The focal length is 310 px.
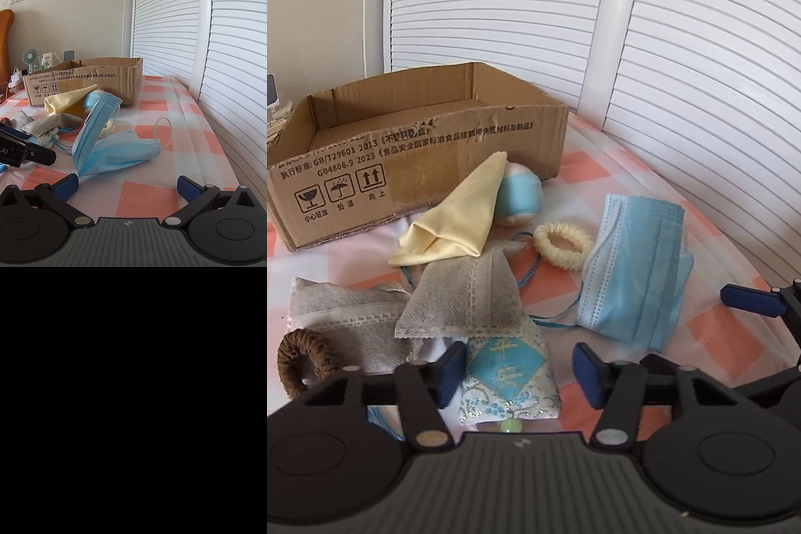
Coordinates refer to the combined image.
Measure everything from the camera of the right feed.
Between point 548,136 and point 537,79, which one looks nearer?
point 548,136

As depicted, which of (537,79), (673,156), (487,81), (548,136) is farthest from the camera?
(537,79)

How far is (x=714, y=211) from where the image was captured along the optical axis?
381 mm

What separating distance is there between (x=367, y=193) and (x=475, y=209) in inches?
3.36

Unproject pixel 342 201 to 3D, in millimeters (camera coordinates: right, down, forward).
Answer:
(-134, -47, 180)

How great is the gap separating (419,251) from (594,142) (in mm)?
281

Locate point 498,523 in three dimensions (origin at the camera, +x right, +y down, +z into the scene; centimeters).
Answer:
(-0.5, 4.1, 3.6)

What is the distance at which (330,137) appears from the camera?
0.959ft

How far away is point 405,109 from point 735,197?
475 mm

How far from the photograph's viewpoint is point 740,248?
378 millimetres

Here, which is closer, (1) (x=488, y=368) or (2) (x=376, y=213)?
(1) (x=488, y=368)

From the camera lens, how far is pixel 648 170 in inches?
13.16

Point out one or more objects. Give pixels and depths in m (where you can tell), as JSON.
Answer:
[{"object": "blue plush ball", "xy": [521, 193], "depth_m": 0.205}, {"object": "blue embroidered sachet", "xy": [507, 378], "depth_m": 0.131}, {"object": "brown hair tie", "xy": [298, 362]}, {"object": "yellow cloth", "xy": [455, 222], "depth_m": 0.168}, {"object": "blue face mask", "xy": [638, 271], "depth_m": 0.157}, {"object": "cream scrunchie", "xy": [563, 244], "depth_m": 0.223}]

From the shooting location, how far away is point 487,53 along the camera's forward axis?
51.6cm

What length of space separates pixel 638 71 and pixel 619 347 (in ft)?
1.240

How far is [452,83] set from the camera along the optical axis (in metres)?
0.368

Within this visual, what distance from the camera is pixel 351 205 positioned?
188 mm

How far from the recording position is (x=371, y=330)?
0.141 metres
